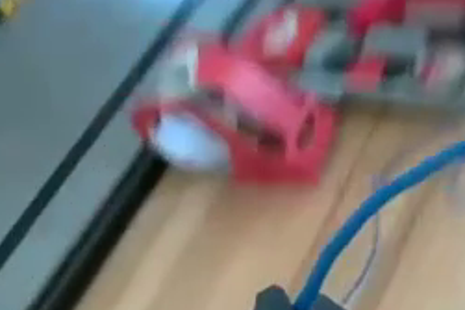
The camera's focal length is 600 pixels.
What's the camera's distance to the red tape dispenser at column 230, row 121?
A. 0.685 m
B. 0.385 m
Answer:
B. 0.385 m
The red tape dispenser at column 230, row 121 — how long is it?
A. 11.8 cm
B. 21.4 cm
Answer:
A. 11.8 cm
